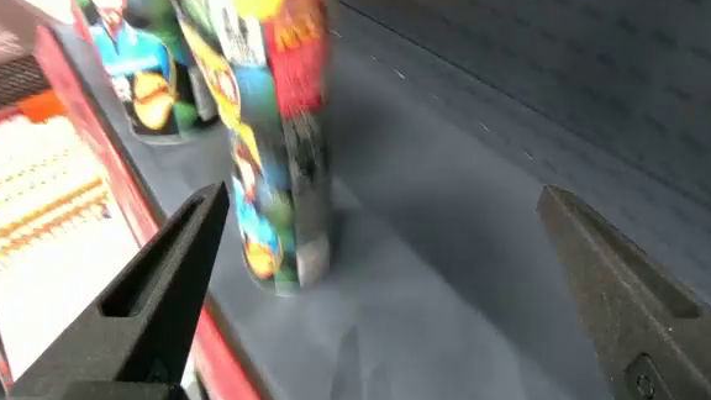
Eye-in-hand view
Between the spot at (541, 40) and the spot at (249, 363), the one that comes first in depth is the spot at (249, 363).
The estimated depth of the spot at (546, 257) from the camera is 32.5 cm.
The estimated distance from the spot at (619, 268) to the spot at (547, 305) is 23.1 cm.
